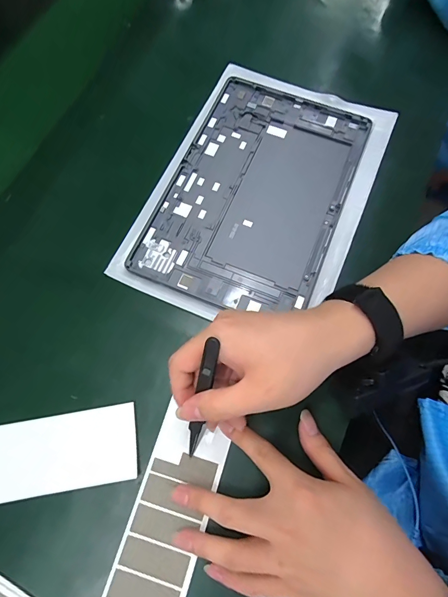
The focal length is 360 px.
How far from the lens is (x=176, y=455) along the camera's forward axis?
0.283 m

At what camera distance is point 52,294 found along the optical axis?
1.089 ft

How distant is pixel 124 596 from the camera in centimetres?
25.4

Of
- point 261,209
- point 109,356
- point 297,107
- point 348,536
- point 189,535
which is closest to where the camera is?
point 348,536

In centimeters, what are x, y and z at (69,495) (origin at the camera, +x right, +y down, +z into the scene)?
(-11.8, 15.1, 27.6)

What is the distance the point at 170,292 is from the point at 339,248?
0.164 meters

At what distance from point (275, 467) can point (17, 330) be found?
0.817ft

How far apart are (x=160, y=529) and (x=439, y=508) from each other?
23.4 cm

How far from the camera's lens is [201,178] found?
364 millimetres

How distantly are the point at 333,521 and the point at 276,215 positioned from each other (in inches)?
10.29

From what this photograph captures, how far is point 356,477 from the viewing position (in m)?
0.255

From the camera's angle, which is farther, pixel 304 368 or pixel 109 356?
pixel 109 356

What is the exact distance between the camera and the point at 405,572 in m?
0.210

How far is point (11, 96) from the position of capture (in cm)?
55.6

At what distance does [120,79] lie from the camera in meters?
0.472

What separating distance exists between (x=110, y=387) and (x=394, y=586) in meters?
0.238

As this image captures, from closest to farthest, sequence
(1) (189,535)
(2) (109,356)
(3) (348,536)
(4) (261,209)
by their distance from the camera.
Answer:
1. (3) (348,536)
2. (1) (189,535)
3. (2) (109,356)
4. (4) (261,209)

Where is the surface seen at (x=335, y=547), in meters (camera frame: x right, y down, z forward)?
(0.070, 0.156, 0.219)

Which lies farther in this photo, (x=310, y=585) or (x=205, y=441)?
(x=205, y=441)

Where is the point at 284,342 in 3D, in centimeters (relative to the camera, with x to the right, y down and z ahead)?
(3.9, 2.8, 22.7)

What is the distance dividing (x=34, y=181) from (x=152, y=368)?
9.04 inches

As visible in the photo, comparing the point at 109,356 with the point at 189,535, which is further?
the point at 109,356

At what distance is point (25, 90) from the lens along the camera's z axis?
0.548m
